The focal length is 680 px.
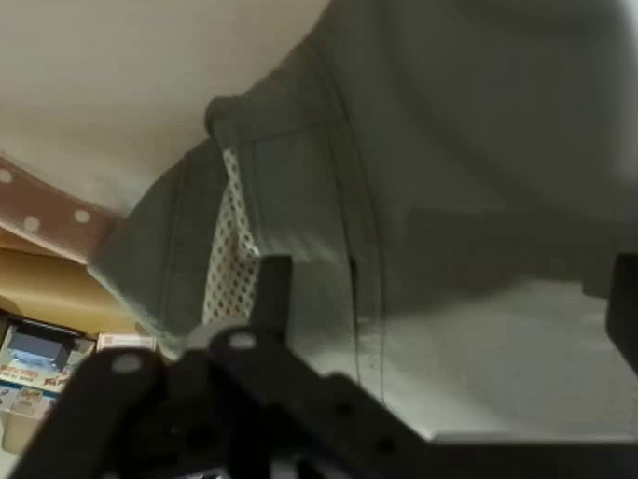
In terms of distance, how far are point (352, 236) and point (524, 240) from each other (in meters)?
0.047

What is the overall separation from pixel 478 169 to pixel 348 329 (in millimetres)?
59

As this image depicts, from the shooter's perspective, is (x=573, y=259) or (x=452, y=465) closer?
(x=452, y=465)

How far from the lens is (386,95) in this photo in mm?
186

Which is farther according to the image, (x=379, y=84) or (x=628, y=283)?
(x=379, y=84)

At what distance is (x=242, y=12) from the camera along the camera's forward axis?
247 millimetres

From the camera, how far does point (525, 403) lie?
0.622 ft

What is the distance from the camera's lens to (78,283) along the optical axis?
7.049 ft

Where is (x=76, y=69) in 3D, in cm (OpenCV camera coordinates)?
(-7.5, -5.3, 21.3)

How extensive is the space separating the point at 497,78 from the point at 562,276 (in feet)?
0.179

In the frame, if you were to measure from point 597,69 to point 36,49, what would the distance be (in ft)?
0.523

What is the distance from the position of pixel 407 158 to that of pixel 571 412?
0.269ft

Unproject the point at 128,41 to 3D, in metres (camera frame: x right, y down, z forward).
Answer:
(-0.061, -0.063, 0.219)

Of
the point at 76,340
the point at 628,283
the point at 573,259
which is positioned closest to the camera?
the point at 628,283

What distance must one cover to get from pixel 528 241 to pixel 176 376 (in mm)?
103

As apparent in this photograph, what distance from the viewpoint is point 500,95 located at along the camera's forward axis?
0.573 feet

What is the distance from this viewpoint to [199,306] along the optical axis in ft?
0.712

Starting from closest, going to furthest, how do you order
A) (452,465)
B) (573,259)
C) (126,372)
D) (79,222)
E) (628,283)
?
1. (452,465)
2. (126,372)
3. (628,283)
4. (573,259)
5. (79,222)

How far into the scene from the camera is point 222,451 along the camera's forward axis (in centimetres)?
11.8

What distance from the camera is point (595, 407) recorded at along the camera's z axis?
18.3 cm

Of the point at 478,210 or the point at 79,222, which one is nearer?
the point at 478,210

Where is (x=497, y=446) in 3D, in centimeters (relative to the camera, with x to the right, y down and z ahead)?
(2.5, 2.9, 9.6)

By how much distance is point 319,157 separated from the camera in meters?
0.194
